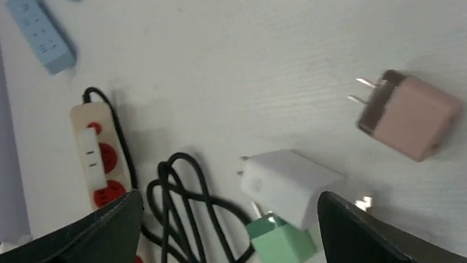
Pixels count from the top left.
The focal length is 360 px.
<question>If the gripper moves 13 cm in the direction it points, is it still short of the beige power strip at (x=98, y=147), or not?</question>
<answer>yes</answer>
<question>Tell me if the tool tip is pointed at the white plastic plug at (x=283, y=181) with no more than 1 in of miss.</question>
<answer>no</answer>
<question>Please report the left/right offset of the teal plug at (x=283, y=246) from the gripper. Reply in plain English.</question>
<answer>The lateral move that lines the hand up with the teal plug at (x=283, y=246) is 1.6 in to the right.</answer>
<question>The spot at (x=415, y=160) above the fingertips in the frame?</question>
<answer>Yes.</answer>
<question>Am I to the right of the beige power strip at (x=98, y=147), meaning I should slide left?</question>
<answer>yes</answer>
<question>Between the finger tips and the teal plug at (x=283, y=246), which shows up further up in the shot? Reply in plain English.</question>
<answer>In the shot, the finger tips appear further up.</answer>
